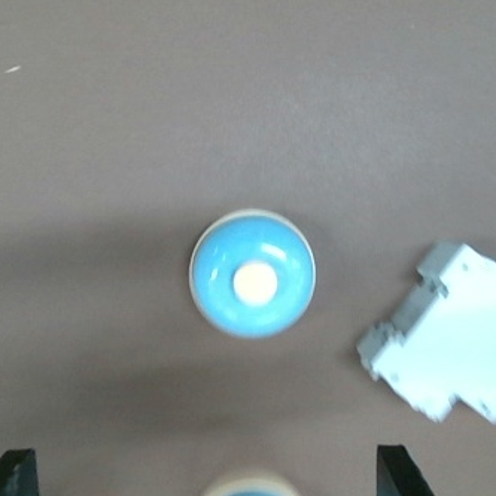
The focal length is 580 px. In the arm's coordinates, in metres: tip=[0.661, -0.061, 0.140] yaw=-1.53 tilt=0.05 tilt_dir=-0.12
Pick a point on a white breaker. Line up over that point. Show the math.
White breaker: pixel (452, 349)
Spot straight below the gripper: (219, 344)
Offset right in the image ≈ 0.110 m
Offset up in the image ≈ 0.004 m
Image right, in the arm's axes = (cos(yaw), sin(yaw)) = (cos(-1.53), sin(-1.53)) = (0.041, -0.999)
Image up, in the arm's axes = (-sin(yaw), cos(yaw)) = (0.999, 0.041)
Move = offset right · image right + offset up · image up = 0.110 · (0.041, -0.999) + 0.004 · (0.999, 0.041) = (0.009, -0.110) m
Goal = tip + move = (0.661, -0.061) + (0.009, -0.110) = (0.670, -0.171) m
Distance to move = √(0.009² + (-0.110)²) = 0.110 m
Lined up before the move (within 0.02 m)? 0.110 ≥ 0.02, so no
